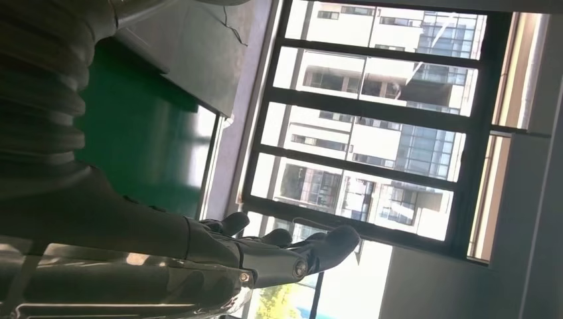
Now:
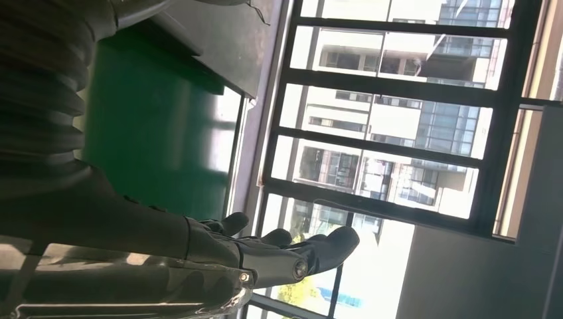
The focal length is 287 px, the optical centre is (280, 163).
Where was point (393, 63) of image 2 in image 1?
[374, 86]
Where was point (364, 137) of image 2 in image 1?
[345, 157]
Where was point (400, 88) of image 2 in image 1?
[380, 110]
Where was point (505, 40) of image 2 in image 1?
[477, 70]
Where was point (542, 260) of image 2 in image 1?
[514, 282]
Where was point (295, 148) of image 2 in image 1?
[276, 166]
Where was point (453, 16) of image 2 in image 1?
[430, 45]
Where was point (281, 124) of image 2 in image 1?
[262, 142]
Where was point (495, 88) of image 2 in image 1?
[468, 115]
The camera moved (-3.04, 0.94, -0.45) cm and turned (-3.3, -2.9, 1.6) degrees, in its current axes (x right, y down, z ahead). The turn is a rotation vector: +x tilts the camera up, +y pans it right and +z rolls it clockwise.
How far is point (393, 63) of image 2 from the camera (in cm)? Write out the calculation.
Match in image 1: (374, 86)
Lens distortion: small
With the camera's turn undone = (374, 86) rotated by (3.3, 2.9, -1.6) degrees = (390, 63)
Parallax in x = 390 - 393 = -3 px, too small to triangulate
Depth ~ 190.7 cm
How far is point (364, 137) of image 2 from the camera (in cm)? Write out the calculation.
Match in image 1: (345, 157)
Lens distortion: small
With the camera's turn undone = (345, 157) rotated by (3.3, 2.9, -1.6) degrees = (360, 138)
Parallax in x = 360 - 364 = -4 px, too small to triangulate
Depth ~ 191.8 cm
